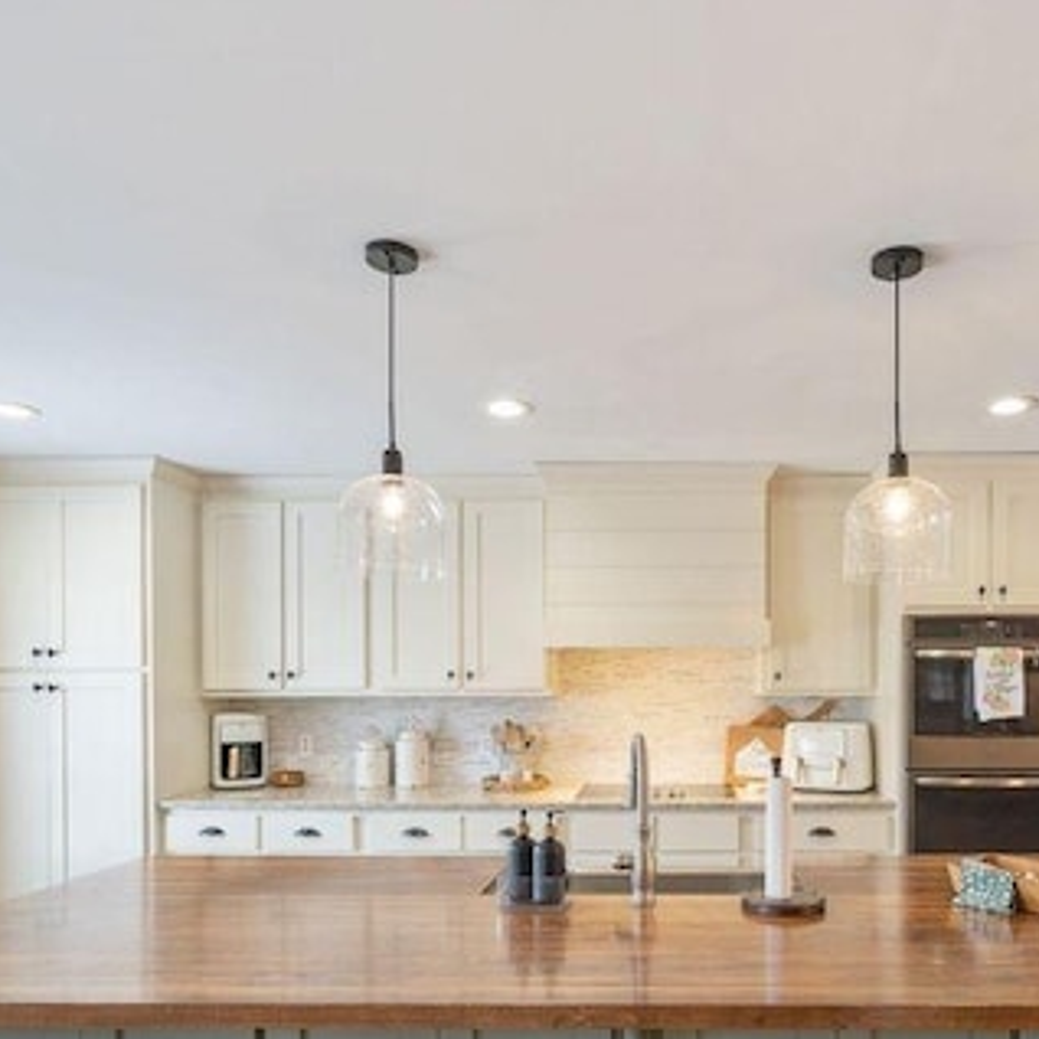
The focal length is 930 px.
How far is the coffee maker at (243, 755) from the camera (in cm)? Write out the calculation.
Endpoints: (239, 711), (239, 789)
Real size ≈ 35.7 cm
Size in the image = 789 − 711 = 78 px
Depth = focal length × real size ÷ size in the image = 930 × 35.7 ÷ 78 = 425.7 cm
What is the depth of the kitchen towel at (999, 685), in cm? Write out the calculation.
Endpoints: (999, 647), (999, 722)
Real size ≈ 29.6 cm
Size in the image = 722 − 647 = 75 px
Depth = focal length × real size ÷ size in the image = 930 × 29.6 ÷ 75 = 367.0 cm
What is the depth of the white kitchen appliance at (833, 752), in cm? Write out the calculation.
Endpoints: (781, 757), (874, 757)
Real size ≈ 39.6 cm
Size in the image = 874 − 781 = 93 px
Depth = focal length × real size ÷ size in the image = 930 × 39.6 ÷ 93 = 396.0 cm
